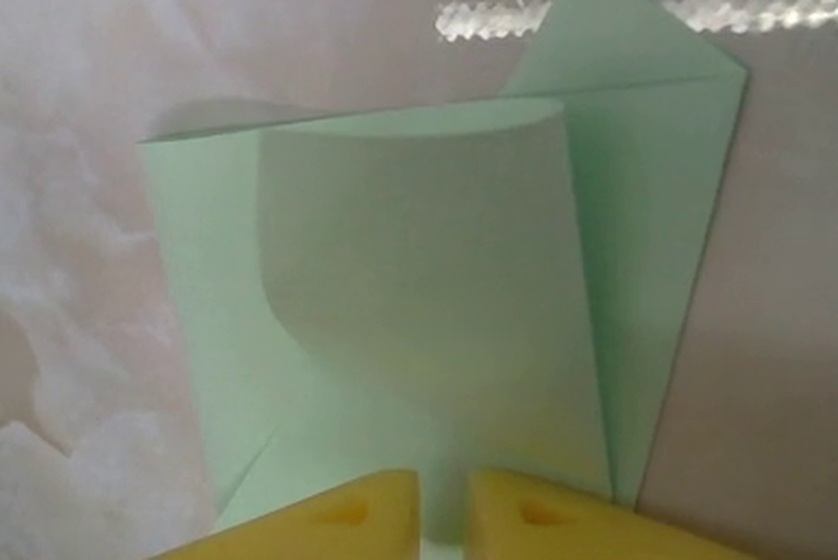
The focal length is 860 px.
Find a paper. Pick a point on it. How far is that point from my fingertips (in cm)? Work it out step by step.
Where the fingertips would meet: pixel (450, 509), depth ~ 9.3 cm
Paper: pixel (436, 290), depth ~ 9.1 cm
Ahead = object depth - fingertip depth = 9.1 - 9.3 = -0.2 cm
Right of the fingertips ~ -0.2 cm
Down from the fingertips ~ -2.4 cm
Total distance = sqrt(ahead**2 + right**2 + down**2) = sqrt((-0.2)**2 + (-0.2)**2 + (-2.4)**2) = 2.4 cm
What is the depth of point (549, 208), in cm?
8.1
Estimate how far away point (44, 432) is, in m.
0.152
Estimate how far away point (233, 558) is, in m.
0.070
